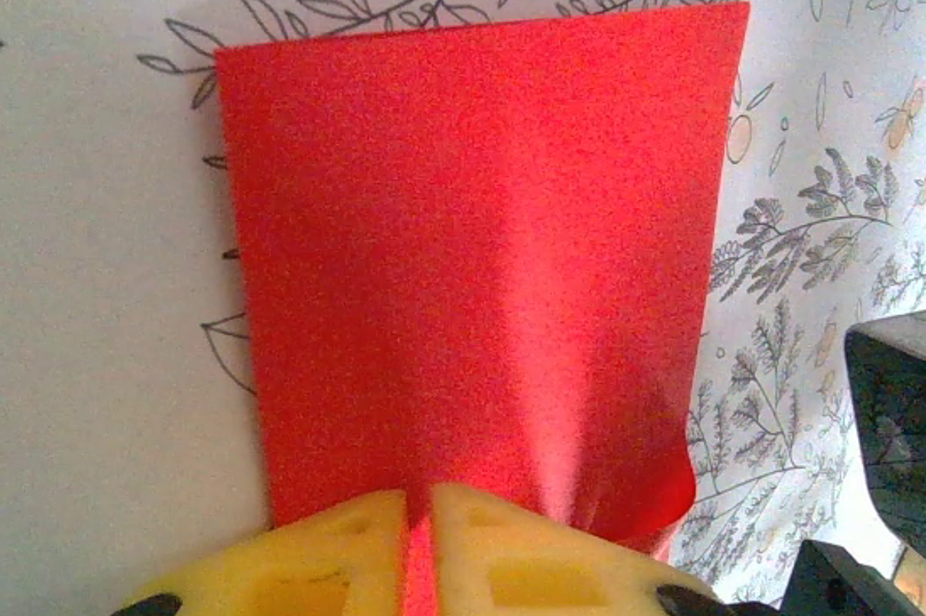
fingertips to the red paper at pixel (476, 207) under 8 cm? Yes.
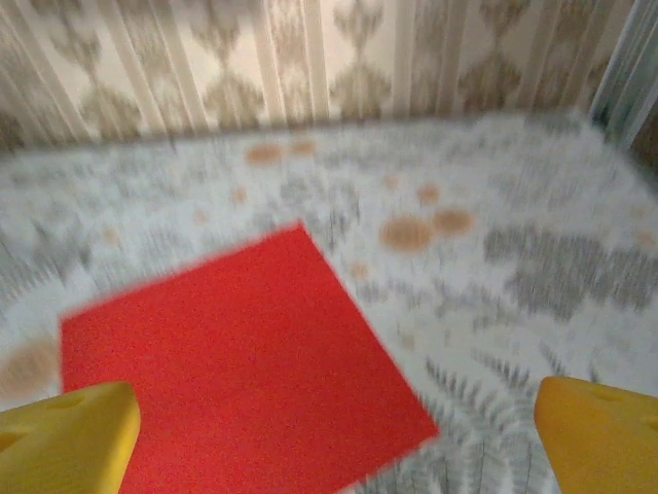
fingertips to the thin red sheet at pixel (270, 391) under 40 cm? Yes.
